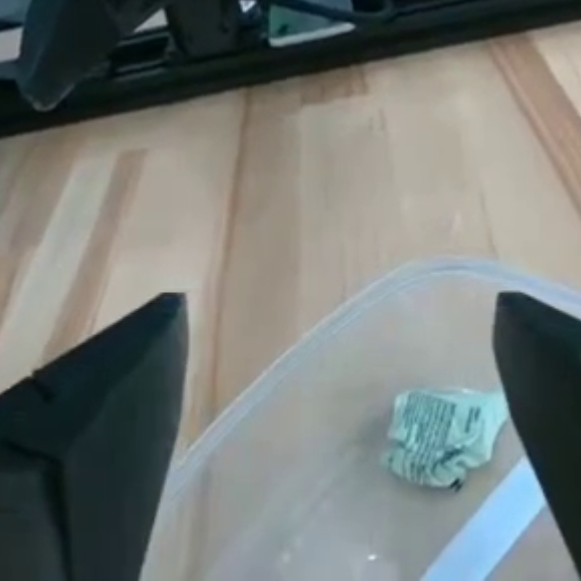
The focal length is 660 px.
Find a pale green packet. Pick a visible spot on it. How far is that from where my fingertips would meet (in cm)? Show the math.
Where the fingertips would meet: at (355, 328), depth ~ 10.9 cm
Pale green packet: at (447, 421), depth ~ 19.5 cm
Forward = object depth - fingertip depth = 19.5 - 10.9 = 8.6 cm
Right of the fingertips ~ 3.6 cm
Down from the fingertips ~ 4.3 cm
Total distance = sqrt(forward**2 + right**2 + down**2) = sqrt(8.6**2 + 3.6**2 + 4.3**2) = 10.3 cm
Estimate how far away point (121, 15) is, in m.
0.184
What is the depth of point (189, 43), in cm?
37.6
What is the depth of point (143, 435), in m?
0.081
